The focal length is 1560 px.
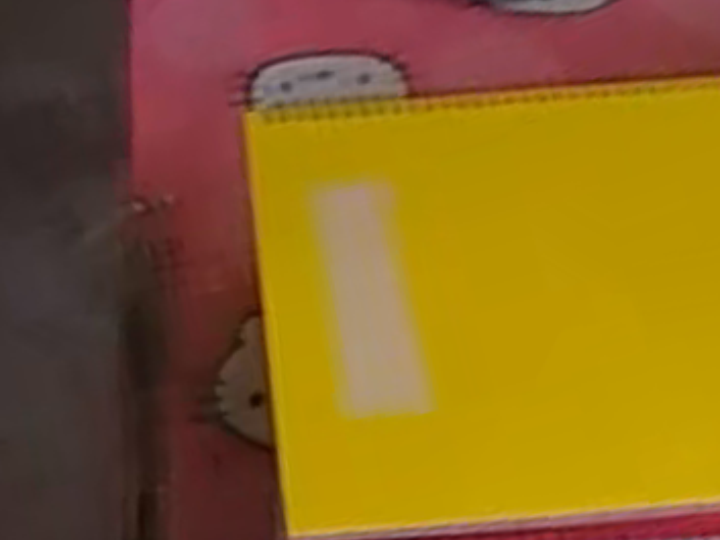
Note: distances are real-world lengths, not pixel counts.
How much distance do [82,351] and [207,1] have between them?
1020 millimetres

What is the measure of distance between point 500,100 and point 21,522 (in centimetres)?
131.8

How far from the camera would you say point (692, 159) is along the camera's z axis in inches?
24.33

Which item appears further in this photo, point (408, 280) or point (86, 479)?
point (86, 479)

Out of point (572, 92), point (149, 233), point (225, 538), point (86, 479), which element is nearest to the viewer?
point (225, 538)

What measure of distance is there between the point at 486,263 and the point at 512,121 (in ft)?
0.20

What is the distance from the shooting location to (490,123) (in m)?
0.62

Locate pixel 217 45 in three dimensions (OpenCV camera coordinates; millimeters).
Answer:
(-72, -113, 788)

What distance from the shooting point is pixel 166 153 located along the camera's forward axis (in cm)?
74.9

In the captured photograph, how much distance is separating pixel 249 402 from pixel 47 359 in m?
1.20

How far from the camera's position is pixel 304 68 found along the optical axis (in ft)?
2.55

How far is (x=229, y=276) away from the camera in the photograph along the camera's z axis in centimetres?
67.1

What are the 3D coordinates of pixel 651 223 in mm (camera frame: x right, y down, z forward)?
(116, -19, 627)

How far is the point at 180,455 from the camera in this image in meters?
0.61

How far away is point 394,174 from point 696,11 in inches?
10.59

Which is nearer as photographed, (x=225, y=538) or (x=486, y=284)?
(x=225, y=538)

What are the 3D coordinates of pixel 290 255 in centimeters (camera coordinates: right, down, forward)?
(-2.8, -0.6, 62.5)

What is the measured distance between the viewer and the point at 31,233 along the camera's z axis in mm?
1816

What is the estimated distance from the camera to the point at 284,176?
2.042ft

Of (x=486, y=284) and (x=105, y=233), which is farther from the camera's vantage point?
(x=105, y=233)

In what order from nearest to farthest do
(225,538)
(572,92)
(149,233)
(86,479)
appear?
(225,538) < (572,92) < (149,233) < (86,479)

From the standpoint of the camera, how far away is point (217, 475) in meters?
0.59
